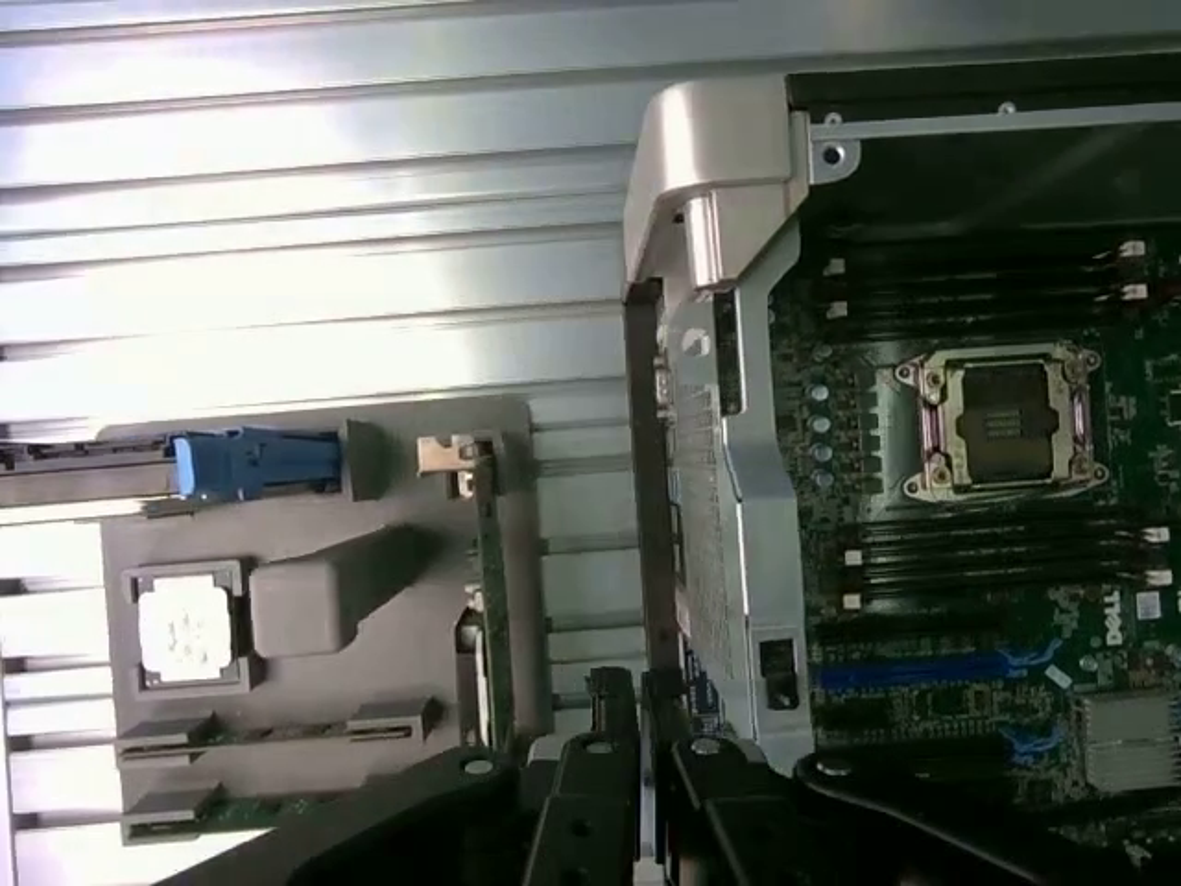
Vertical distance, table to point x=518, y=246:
0 centimetres
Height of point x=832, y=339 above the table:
2 centimetres
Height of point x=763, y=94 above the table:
17 centimetres
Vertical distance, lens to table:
37 centimetres
